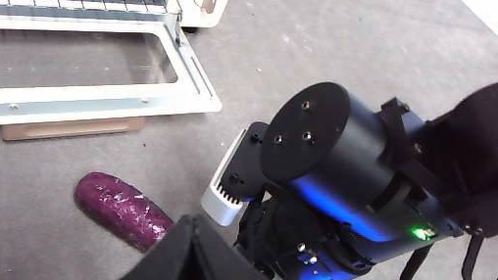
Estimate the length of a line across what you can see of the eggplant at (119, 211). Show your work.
Physical span ≈ 4.4 cm
Opposite edges: (106, 229), (136, 188)
Apparent span = √((136 − 106)² + (229 − 188)²) = 51 px
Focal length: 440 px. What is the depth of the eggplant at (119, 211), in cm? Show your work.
Distance = focal length × physical span ÷ apparent span = 440 × 4.4 ÷ 51 = 38.0 cm
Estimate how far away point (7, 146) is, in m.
0.420
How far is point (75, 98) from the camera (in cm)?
42.1
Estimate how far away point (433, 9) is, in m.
0.918
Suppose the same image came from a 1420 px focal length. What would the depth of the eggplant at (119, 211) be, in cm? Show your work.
Distance = focal length × physical span ÷ apparent span = 1420 × 4.4 ÷ 51 = 122.5 cm
